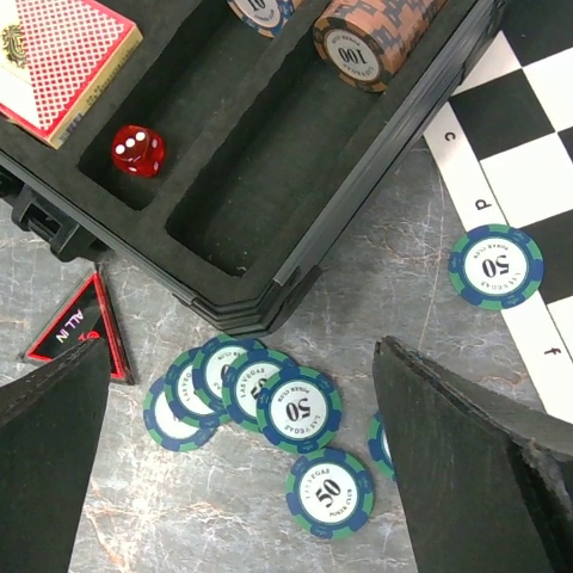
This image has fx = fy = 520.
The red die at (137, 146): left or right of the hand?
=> left
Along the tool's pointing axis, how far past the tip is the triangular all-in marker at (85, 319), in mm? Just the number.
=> 80
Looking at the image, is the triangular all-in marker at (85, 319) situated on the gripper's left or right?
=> left
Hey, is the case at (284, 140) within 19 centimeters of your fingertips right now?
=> Yes
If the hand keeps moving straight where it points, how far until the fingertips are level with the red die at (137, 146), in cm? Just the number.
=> 10.9
